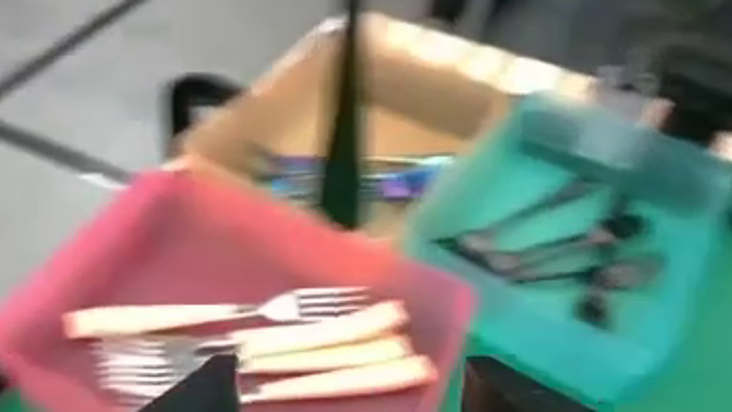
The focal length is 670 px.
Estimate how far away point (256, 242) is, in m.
0.499
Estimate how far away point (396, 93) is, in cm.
67.8
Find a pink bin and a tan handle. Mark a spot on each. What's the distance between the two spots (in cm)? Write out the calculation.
Pink bin: pixel (194, 242), depth ≈ 52.7 cm
Tan handle: pixel (130, 318), depth ≈ 46.0 cm
Offset across the image ≈ 6.5 cm
Depth offset = 52.7 − 46.0 = 6.7 cm
Distance = √(offset across the image² + depth offset²) = √(6.5² + 6.7²) = 9.3 cm
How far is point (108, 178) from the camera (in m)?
1.880
